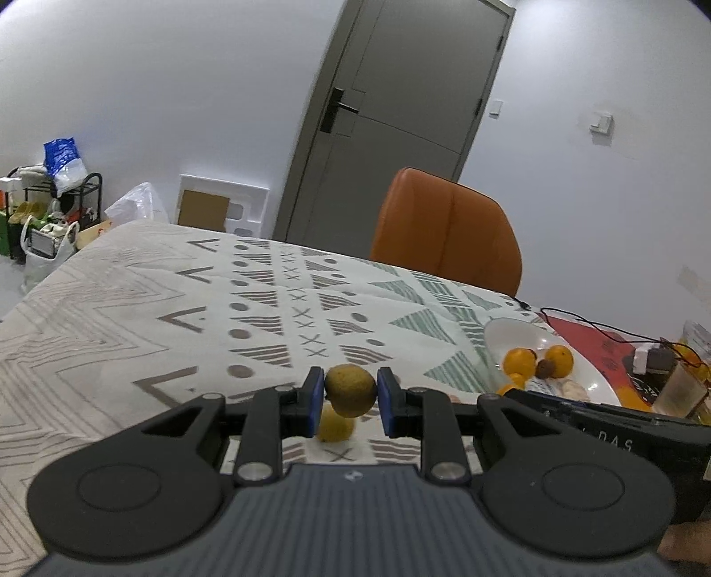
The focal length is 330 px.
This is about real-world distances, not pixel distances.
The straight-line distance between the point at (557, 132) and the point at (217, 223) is 5.3 ft.
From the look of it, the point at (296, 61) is 4.1 ft from the camera.
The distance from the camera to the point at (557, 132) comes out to 3.4 ft.
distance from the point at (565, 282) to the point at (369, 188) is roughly 3.5 ft
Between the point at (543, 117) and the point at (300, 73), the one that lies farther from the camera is the point at (300, 73).
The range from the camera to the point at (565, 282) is 3.3 ft.
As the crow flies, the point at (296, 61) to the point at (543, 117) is 3.8 ft.
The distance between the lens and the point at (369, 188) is 5.4 ft.
